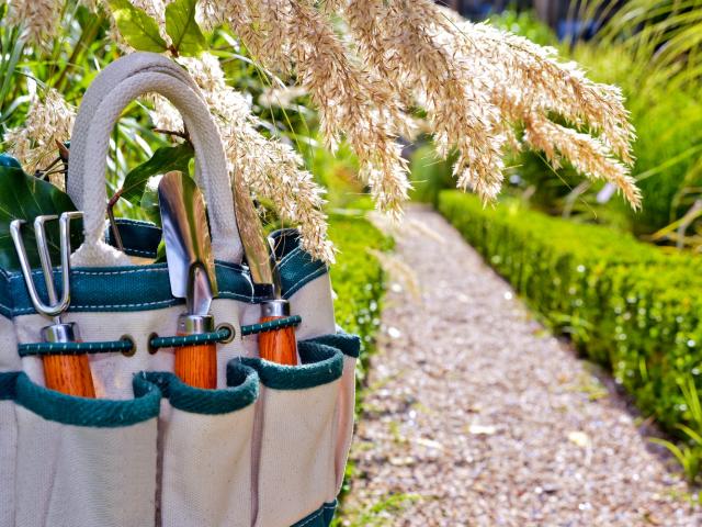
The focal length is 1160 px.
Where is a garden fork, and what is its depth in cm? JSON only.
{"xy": [58, 331], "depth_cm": 108.1}
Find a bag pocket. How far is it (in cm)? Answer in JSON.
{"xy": [344, 397], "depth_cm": 136.5}
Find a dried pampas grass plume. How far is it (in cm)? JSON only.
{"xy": [262, 158], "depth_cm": 121.3}
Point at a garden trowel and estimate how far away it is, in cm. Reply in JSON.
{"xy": [189, 273], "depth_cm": 113.2}
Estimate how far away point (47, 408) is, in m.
1.071
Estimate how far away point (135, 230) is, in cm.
126.4
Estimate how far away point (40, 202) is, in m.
1.148
